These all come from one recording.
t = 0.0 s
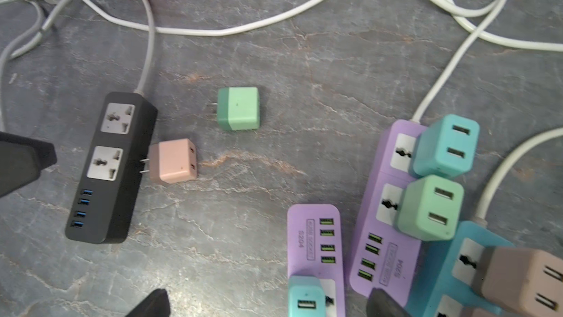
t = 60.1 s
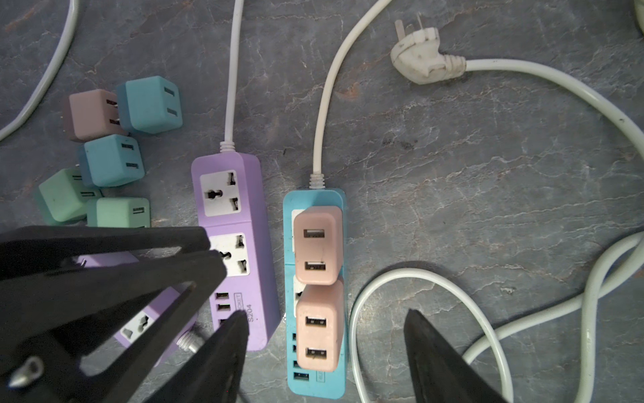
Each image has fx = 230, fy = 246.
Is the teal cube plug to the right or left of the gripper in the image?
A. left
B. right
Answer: A
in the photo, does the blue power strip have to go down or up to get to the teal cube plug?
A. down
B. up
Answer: B
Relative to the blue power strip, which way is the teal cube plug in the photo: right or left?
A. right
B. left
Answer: B
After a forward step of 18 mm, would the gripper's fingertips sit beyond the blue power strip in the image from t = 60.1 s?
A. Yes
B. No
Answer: B
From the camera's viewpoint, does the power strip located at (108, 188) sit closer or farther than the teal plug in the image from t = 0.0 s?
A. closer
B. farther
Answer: B
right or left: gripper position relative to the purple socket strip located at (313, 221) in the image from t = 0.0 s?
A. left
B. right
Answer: A
